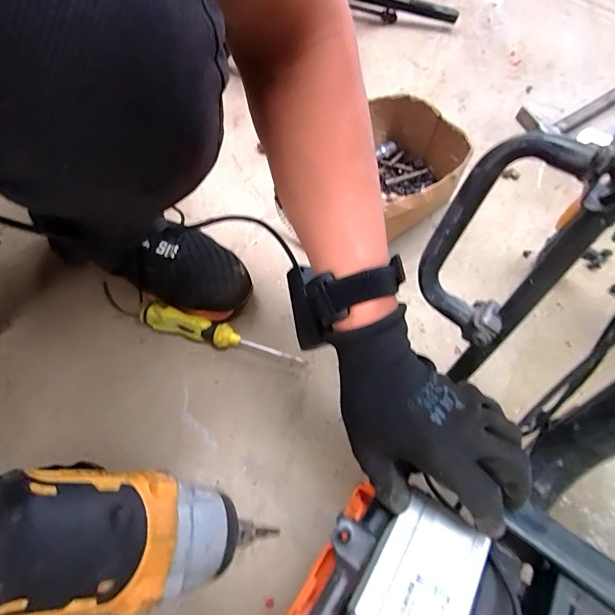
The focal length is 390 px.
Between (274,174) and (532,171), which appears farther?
(532,171)

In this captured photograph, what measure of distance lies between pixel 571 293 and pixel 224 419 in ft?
1.589

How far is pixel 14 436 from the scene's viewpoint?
1.375 feet

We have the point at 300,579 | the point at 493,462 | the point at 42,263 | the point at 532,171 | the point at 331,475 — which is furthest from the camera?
the point at 532,171

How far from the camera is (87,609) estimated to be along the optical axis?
0.554 feet

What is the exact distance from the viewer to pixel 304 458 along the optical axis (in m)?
0.435

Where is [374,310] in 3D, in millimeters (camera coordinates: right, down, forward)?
(46, 2, 269)

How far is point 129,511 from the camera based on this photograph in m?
0.185

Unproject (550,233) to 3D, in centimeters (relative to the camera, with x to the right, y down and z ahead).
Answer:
(35.0, -10.7, 56.2)

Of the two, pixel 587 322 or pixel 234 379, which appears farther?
pixel 587 322

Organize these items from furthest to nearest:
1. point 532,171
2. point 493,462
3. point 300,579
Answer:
1. point 532,171
2. point 300,579
3. point 493,462

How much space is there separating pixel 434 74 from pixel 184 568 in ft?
2.689

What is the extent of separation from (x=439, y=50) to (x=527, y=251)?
45.3cm

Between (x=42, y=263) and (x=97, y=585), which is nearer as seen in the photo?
(x=97, y=585)

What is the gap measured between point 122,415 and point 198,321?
0.439 feet

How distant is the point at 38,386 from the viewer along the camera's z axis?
44.6 centimetres

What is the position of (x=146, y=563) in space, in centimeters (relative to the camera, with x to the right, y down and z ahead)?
(-7.4, 11.8, 18.1)

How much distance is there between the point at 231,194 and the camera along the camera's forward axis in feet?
1.911

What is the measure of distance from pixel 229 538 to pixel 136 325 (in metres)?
0.334

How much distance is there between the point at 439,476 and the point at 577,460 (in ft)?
0.431

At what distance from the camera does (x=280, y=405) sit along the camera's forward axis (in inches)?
17.92

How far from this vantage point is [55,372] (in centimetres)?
45.7

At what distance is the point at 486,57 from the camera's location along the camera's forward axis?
73.6 centimetres
